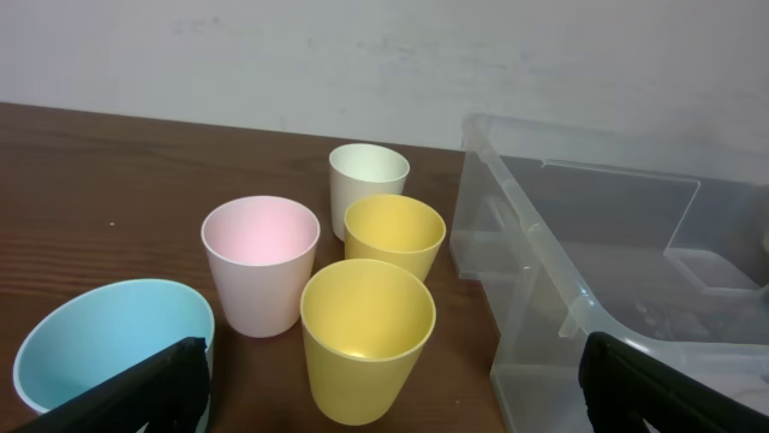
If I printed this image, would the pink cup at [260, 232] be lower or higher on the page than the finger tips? higher
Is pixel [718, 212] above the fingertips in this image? yes
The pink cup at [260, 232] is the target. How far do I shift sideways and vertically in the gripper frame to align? left: 3.8 inches, down: 2.7 inches
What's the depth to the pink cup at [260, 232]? around 11.6 inches
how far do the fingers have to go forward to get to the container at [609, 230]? around 12.8 inches
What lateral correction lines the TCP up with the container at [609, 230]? right: 10.1 inches
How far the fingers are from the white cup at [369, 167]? around 12.1 inches
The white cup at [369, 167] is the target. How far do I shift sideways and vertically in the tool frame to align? left: 0.7 inches, down: 2.2 inches
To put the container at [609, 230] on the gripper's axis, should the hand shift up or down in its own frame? down
